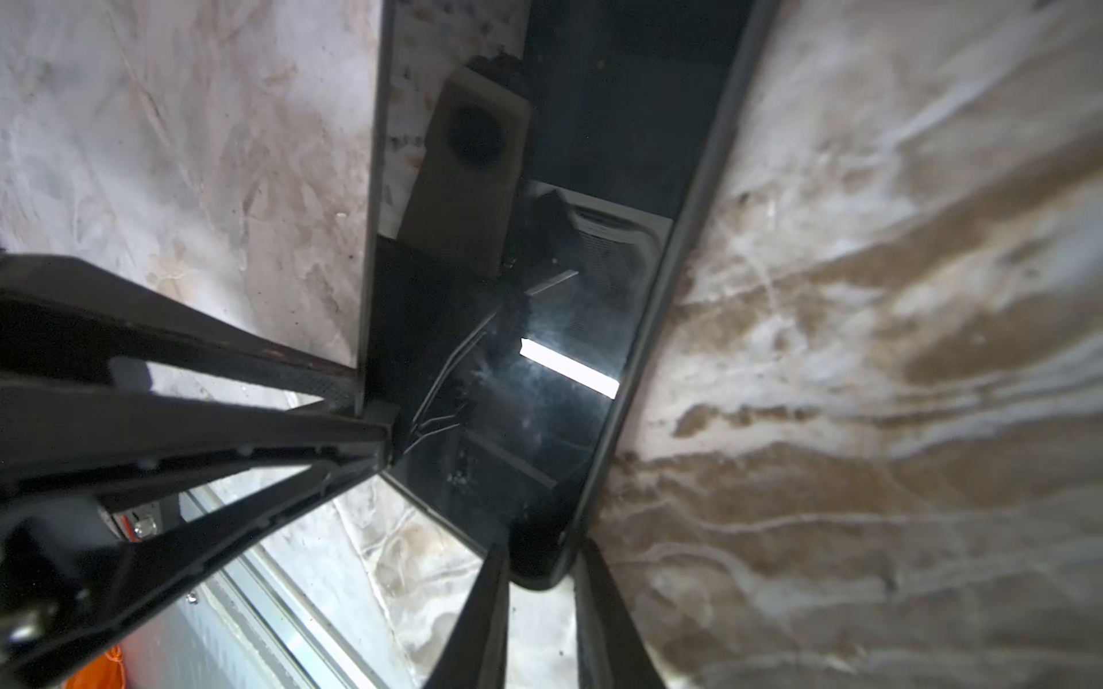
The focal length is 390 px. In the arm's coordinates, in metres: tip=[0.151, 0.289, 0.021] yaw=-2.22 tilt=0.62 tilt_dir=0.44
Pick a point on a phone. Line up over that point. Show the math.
Phone: at (553, 142)
Going straight down, the gripper lands at: (544, 558)
Gap right in the picture ~ 0.002 m
Gap up in the picture ~ 0.090 m
Picture right, in the arm's axes = (cos(yaw), sin(yaw)) = (cos(-2.22), sin(-2.22)) = (-0.605, -0.797)
Picture up, in the arm's axes = (-sin(yaw), cos(yaw)) = (0.797, -0.605)
Move = gap right * picture right + gap up * picture up = 0.002 * (-0.605, -0.797) + 0.090 * (0.797, -0.605) = (0.071, -0.056) m
New position = tip + move = (0.151, 0.289) + (0.071, -0.056) = (0.222, 0.233) m
Distance to move = sqrt(0.071**2 + (-0.056)**2) = 0.090 m
Lined up already (within 0.02 m)? 0.090 >= 0.02, so no
